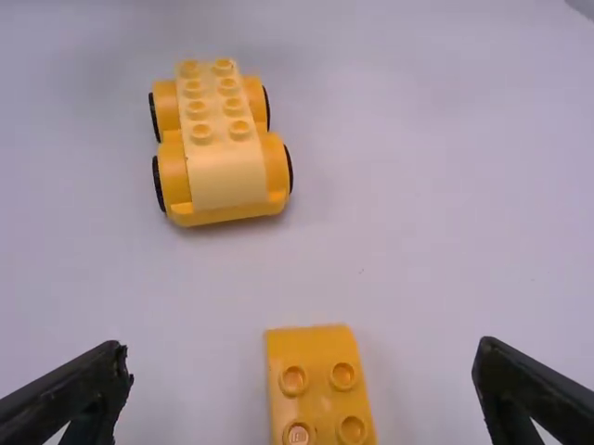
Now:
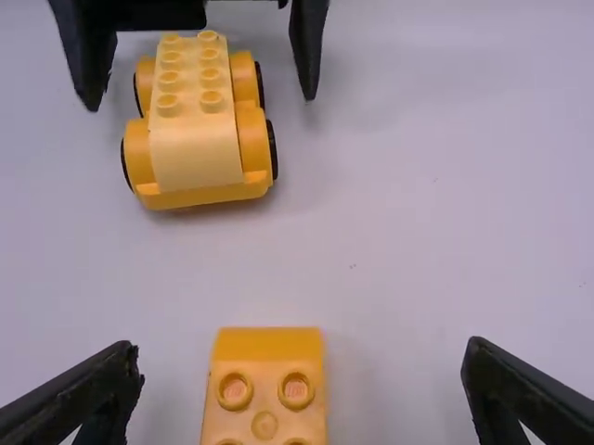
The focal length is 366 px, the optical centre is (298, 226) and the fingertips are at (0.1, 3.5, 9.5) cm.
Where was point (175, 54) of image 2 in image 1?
[197, 83]
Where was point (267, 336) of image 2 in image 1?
[310, 334]
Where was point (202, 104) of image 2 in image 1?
[232, 133]
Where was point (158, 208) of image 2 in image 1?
[188, 224]
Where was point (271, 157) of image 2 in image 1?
[289, 178]
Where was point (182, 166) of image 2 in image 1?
[216, 189]
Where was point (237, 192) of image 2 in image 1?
[259, 209]
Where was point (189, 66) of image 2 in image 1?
[212, 95]
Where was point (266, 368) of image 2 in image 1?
[317, 360]
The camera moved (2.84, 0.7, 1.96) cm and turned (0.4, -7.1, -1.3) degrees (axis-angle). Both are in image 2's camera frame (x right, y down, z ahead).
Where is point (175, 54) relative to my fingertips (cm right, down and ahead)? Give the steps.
Same point in image 1: (197, 83)
Lens distortion: small
Without the rotation = (197, 83) rotated by (-0.4, 7.1, 1.3) degrees = (248, 88)
Parallax in x = 248 - 175 = 73 px
Pixels from centre = 248 - 298 = -50 px
Depth = (focal length × move right - pixels from centre × move ahead) / parallax = (366 × 2.84 - (-50) × 1.96) / 73 = (1039.44 - (-98)) / 73 = 1137.44 / 73 = 15.6 cm
Right of the camera ≈ -5.3 cm
Down from the camera ≈ -7.5 cm
From the fingertips = (right, down, depth) - fingertips = (-5.3, -7.5, 15.6) - (0.1, 3.5, 9.5) = (-5.4, -11.0, 6.1) cm
If I closed now, would that point be between the fingertips? no
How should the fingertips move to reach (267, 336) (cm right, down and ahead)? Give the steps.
Same point in image 1: (310, 334)
Lens distortion: small
Without the rotation = (310, 334) rotated by (-0.4, 7.1, 1.3) degrees = (353, 339)
Parallax in x = 353 - 267 = 86 px
Pixels from centre = 353 - 298 = 55 px
Depth = (focal length × move right - pixels from centre × move ahead) / parallax = (366 × 2.84 - 55 × 1.96) / 86 = (1039.44 - 107.8) / 86 = 931.64 / 86 = 10.8 cm
Right of the camera = (x - centre x) × depth / focal length = (267 - 298) × 10.8 / 366 = -0.9 cm
Down from the camera = (y - centre y) × depth / focal length = (336 - 226) × 10.8 / 366 = 3.2 cm
From the fingertips = (right, down, depth) - fingertips = (-0.9, 3.2, 10.8) - (0.1, 3.5, 9.5) = (-1.0, -0.3, 1.3) cm
If I closed now, would that point be between the fingertips? maybe
